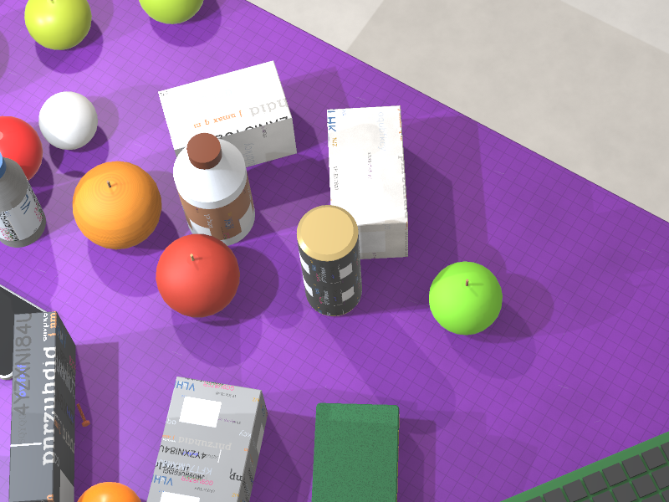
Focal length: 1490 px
Q: If I'm looking through this camera, how far away is the point at (268, 130)? Give it in m.
A: roughly 1.40m
Q: what is distance of the box at (370, 176) to the camera
Give it in m.
A: roughly 1.36m
Q: Work out how far the point at (377, 180) is from the camera's viewpoint. Give it in m.
A: roughly 1.36m
Q: What distance separates the point at (109, 493) from the camera? Give it in m.
A: roughly 1.27m
Q: Between the bottle at (214, 188) and the ball at (68, 120), how far is it? Give it in m.
A: roughly 0.19m
Q: Along the viewing direction, how far away is the bottle at (214, 188)? Give it in m.
A: roughly 1.33m
